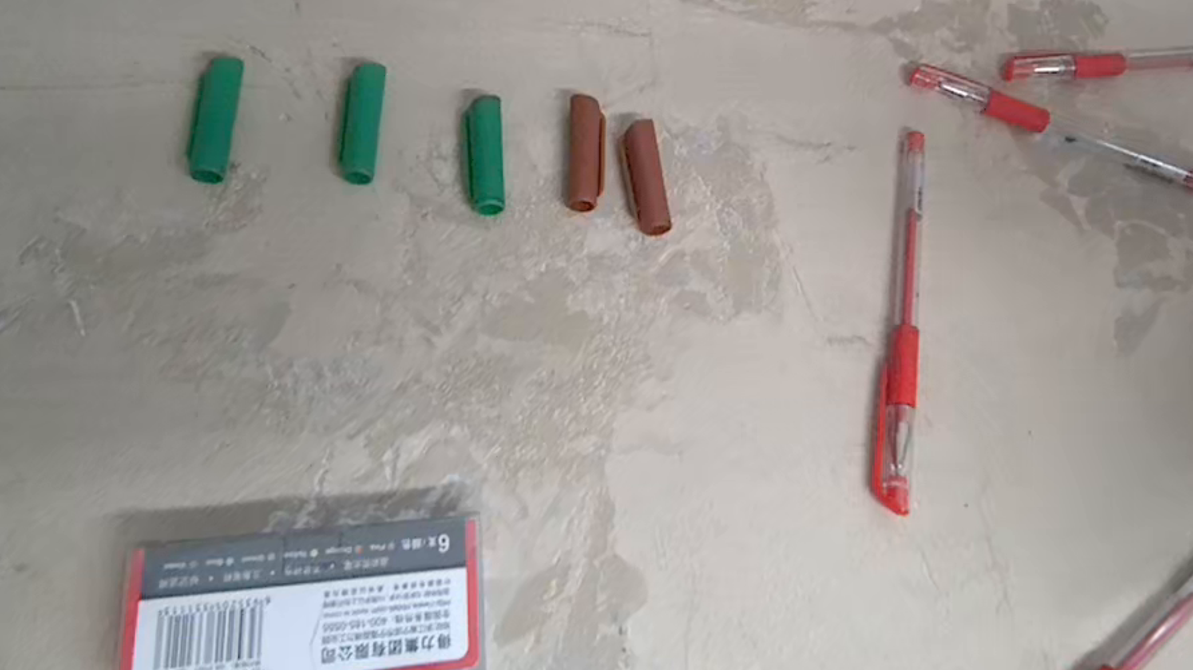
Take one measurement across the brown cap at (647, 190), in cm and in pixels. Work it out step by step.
Actual size ≈ 4.3 cm
Endpoints: (635, 121), (656, 236)
Apparent size = √((656 − 635)² + (236 − 121)²) = 117 px
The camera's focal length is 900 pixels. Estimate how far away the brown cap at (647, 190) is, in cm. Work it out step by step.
Distance from the camera = focal length × actual size ÷ apparent size = 900 × 4.3 ÷ 117 = 33.1 cm
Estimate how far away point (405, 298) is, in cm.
30.4
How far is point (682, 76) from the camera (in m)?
0.368
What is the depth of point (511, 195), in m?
0.329
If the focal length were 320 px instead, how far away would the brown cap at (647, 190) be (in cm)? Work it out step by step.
Distance from the camera = focal length × actual size ÷ apparent size = 320 × 4.3 ÷ 117 = 11.8 cm
